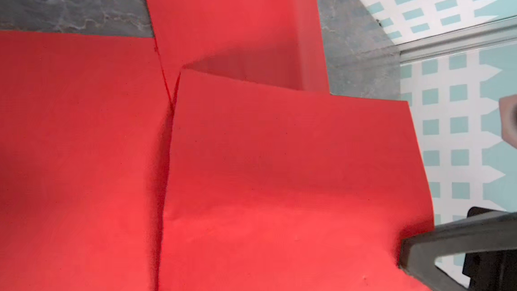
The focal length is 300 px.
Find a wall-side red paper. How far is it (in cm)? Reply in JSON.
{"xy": [299, 192], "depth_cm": 16.2}
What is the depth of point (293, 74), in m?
0.271
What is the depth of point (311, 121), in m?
0.181
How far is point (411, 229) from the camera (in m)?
0.167
